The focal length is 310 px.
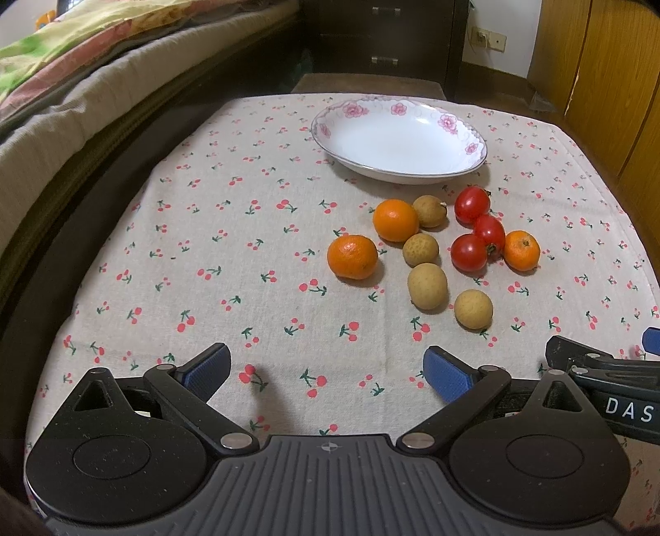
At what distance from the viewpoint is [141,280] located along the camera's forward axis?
0.714 ft

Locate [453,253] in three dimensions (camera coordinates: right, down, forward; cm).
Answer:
(9.2, -1.9, 21.8)

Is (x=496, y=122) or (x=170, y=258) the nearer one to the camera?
(x=170, y=258)

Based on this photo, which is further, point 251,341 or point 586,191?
point 586,191

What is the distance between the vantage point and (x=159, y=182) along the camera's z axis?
28.3 centimetres

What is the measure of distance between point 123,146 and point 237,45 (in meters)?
0.39

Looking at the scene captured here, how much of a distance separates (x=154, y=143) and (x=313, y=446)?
1.238 feet

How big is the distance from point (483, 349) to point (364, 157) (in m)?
0.22

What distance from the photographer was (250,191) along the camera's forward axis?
0.28 metres

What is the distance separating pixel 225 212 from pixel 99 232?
5.36 inches

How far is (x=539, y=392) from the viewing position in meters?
0.07

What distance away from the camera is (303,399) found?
17.1cm

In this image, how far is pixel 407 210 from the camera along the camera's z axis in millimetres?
223

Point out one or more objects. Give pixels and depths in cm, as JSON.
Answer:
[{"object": "white flowered dish", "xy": [399, 142], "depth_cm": 32.4}, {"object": "tan longan", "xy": [474, 309], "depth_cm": 18.3}, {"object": "tabletop", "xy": [206, 255], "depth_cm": 23.5}]

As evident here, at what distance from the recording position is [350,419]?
0.536 feet

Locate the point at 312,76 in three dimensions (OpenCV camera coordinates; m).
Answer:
(-0.035, -0.415, 0.532)

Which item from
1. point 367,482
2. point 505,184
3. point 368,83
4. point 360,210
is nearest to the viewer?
point 367,482

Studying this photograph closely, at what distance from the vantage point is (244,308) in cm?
20.8
